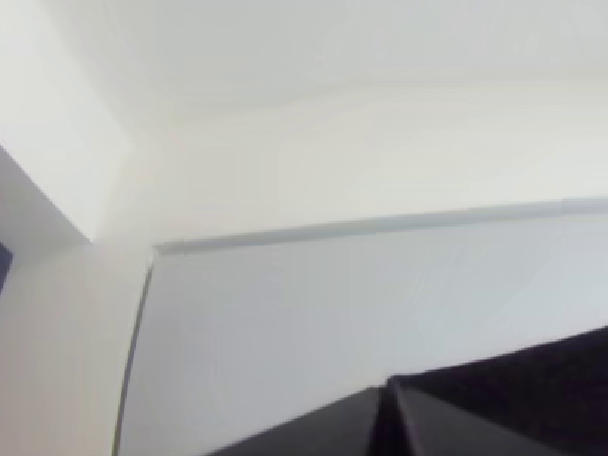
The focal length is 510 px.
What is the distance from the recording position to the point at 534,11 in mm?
940

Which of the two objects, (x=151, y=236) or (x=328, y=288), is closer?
(x=328, y=288)

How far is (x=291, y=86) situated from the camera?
1.221 m

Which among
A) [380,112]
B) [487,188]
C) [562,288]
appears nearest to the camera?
[562,288]

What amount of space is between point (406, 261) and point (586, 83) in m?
0.628

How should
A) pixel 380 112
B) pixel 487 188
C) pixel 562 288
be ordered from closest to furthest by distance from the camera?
pixel 562 288, pixel 487 188, pixel 380 112

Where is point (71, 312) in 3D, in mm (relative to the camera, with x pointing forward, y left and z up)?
(1154, 579, -193)

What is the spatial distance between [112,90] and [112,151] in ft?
0.585

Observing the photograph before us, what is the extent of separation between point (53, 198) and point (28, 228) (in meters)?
0.211

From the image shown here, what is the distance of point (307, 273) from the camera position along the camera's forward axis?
0.990 m

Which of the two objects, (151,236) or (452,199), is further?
(151,236)

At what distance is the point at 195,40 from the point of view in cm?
113.3

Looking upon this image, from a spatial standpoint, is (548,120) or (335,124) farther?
(335,124)

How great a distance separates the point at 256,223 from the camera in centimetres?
109.5

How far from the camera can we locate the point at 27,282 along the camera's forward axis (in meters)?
1.282

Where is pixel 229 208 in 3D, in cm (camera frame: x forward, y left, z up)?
(114.7, 16.9, 4.4)

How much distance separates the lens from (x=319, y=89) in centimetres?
121.6

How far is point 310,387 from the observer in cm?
85.4

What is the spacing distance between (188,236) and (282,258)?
25.2 cm

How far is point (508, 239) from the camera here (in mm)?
889

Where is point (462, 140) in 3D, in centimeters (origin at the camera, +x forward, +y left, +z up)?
(104.3, -33.5, 19.1)

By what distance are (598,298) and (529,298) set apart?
0.126 m

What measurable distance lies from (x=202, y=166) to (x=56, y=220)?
0.441 metres
